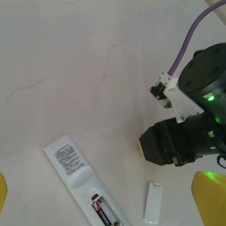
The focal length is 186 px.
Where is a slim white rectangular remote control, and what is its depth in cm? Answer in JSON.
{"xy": [68, 162], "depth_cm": 29.0}
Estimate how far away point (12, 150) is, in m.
0.29
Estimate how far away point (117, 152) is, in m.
0.34
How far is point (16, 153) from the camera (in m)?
0.29
